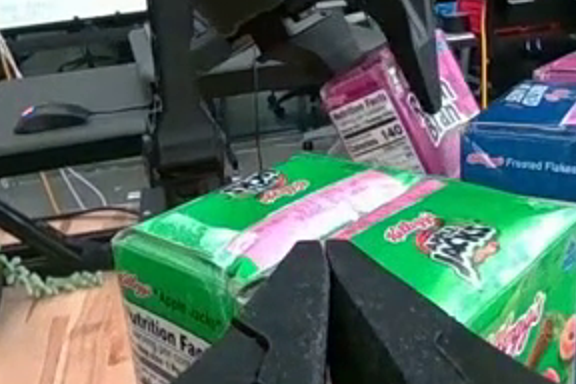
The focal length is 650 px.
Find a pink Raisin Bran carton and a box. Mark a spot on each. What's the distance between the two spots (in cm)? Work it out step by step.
Pink Raisin Bran carton: at (401, 137), depth ≈ 32.7 cm
Box: at (547, 147), depth ≈ 19.3 cm
Difference across the image ≈ 1.8 cm
Depth difference = 32.7 - 19.3 = 13.4 cm
Total distance = √(difference across the image² + depth difference²) = √(1.8² + 13.4²) = 13.5 cm
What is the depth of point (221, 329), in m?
0.130
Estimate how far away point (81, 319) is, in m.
0.634
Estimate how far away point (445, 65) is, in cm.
33.6
